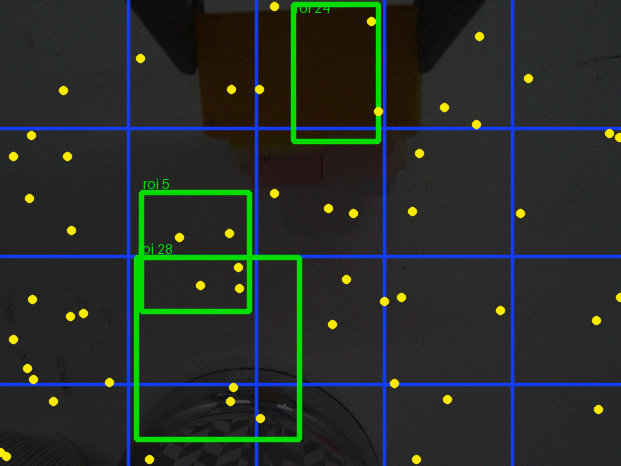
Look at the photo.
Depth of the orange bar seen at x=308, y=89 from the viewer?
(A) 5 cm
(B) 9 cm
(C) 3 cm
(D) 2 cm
(B)
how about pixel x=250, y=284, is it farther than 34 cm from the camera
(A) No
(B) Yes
(A)
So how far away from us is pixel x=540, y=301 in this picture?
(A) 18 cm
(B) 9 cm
(A)
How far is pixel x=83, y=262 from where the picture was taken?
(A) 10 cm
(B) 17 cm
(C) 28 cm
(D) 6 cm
(B)
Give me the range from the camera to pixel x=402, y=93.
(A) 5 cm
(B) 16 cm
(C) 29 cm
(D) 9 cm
(D)
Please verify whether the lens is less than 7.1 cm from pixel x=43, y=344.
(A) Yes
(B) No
(B)
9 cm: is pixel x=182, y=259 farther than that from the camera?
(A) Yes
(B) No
(A)
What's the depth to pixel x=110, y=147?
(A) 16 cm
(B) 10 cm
(A)
